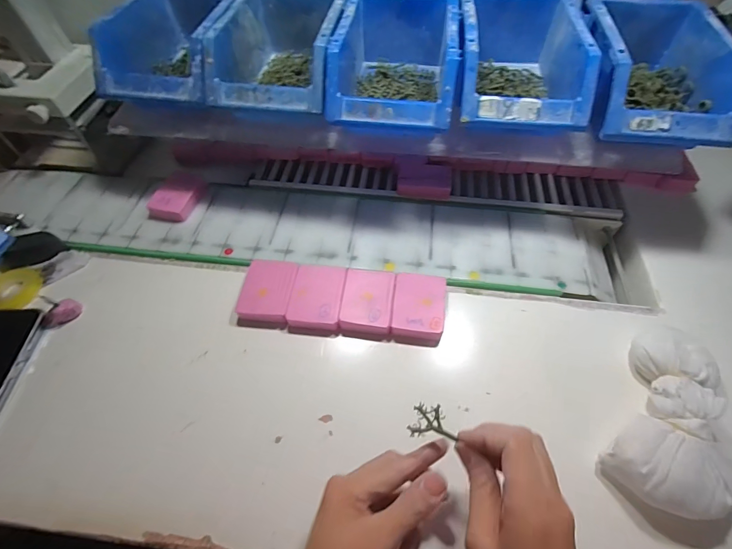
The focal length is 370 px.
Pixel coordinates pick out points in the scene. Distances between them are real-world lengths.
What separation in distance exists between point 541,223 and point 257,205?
0.363 meters

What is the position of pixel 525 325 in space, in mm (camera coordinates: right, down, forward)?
(174, 55, 402)

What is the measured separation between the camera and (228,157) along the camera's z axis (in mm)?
541

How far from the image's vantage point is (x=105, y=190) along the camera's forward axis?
50.0 cm

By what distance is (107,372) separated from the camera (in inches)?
14.77

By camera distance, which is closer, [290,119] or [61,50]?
[290,119]

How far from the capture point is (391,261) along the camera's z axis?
42.8cm

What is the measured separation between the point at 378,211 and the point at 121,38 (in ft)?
1.105

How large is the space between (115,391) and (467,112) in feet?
1.431

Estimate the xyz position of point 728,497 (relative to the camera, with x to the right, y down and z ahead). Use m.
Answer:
(0.267, 0.163, 0.269)

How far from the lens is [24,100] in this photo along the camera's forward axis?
433 millimetres

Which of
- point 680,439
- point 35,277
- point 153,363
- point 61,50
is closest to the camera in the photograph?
point 680,439

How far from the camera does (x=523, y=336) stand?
0.402m

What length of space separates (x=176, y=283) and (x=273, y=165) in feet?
0.701

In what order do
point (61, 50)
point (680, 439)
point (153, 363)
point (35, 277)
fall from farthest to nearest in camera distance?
1. point (61, 50)
2. point (35, 277)
3. point (153, 363)
4. point (680, 439)

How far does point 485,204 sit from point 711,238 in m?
0.279

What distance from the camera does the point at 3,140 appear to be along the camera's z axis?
528 millimetres

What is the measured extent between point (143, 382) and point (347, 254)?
0.243 metres

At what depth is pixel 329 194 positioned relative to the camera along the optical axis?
0.496 m

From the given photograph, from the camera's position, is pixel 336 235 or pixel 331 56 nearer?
pixel 331 56

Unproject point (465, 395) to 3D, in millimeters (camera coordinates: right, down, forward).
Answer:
(108, 130, 405)

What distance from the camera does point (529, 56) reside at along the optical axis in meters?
0.454
